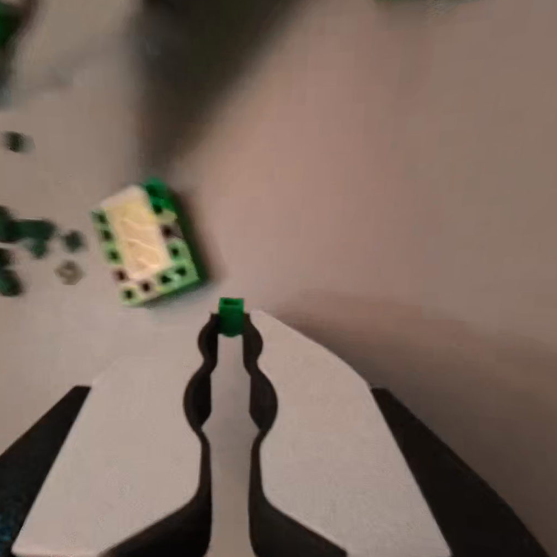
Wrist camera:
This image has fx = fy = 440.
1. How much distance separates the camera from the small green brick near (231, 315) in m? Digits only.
0.135
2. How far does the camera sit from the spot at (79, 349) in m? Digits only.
0.188
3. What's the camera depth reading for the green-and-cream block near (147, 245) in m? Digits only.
0.169
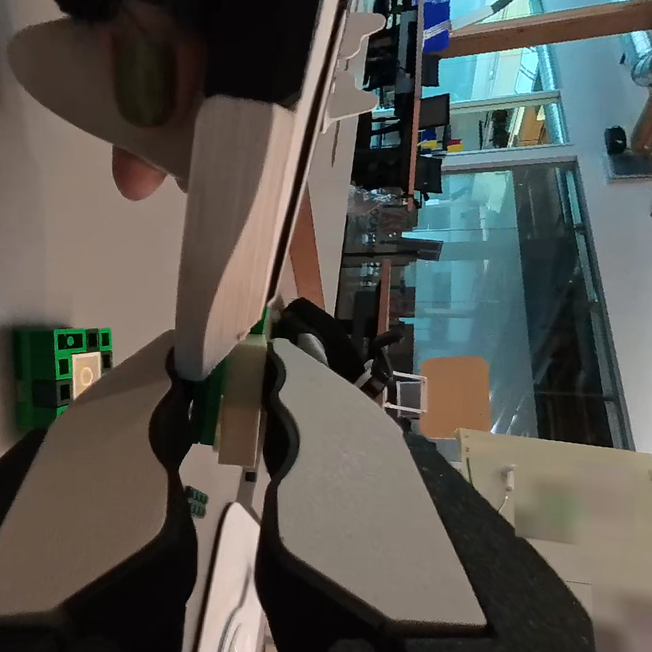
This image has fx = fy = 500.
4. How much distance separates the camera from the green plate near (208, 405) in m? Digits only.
0.111
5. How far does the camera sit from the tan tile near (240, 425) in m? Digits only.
0.113
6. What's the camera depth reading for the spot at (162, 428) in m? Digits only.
0.090
